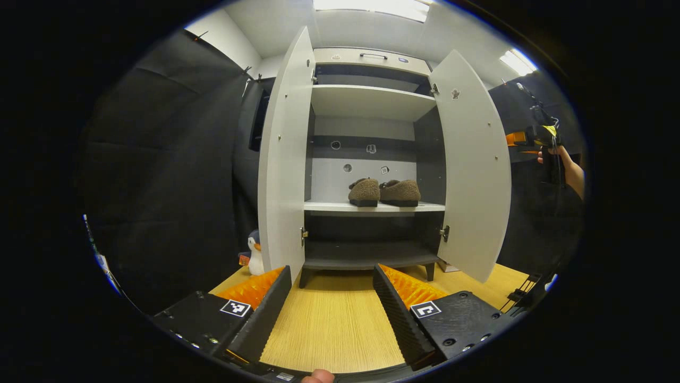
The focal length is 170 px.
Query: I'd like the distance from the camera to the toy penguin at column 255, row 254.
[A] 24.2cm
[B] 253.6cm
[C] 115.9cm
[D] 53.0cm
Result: D
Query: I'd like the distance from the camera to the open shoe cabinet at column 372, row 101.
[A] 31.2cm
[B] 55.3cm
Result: B
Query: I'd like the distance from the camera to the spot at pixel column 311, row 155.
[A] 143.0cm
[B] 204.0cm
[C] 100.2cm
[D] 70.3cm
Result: D
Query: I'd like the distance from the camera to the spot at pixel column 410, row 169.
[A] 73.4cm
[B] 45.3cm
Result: A
